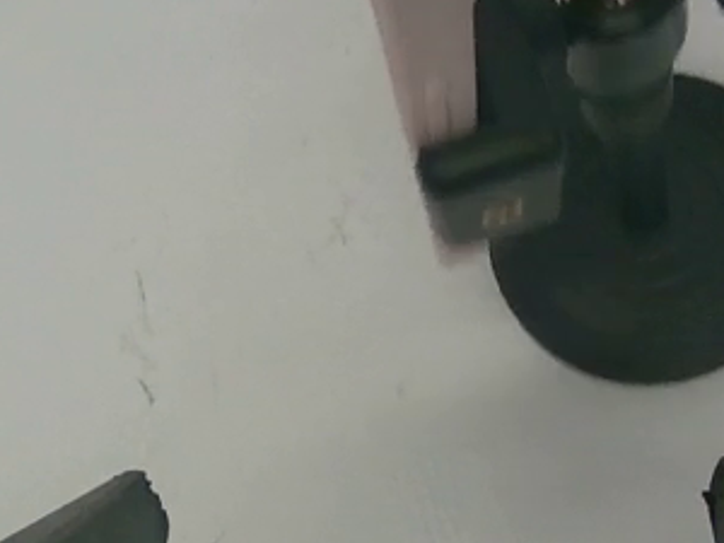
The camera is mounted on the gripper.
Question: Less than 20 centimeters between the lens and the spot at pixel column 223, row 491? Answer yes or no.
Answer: No

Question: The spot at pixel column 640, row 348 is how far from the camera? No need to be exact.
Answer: 31 centimeters

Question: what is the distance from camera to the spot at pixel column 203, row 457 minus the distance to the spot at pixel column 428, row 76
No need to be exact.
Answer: 23 centimeters

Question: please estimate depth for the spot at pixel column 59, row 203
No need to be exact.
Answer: 42 centimeters

